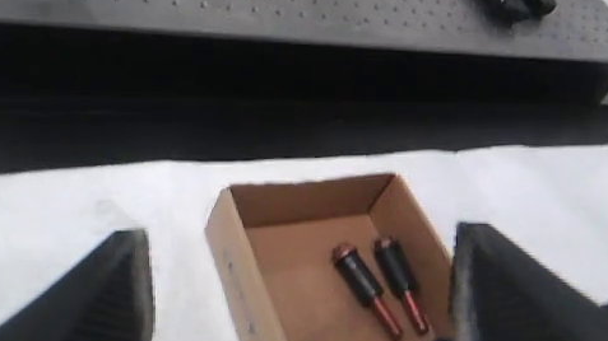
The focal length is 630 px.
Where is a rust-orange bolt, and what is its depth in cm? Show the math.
Pixel: (352, 266)
Edges: (338, 245), (400, 338)
Size in the image = √((400 - 338)² + (338 - 245)²) = 112 px
Real size ≈ 7.5 cm
Distance = focal length × real size / size in the image = 630 × 7.5 / 112 = 42.2 cm
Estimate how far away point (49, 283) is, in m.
0.38
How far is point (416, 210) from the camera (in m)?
0.47
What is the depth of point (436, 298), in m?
0.45
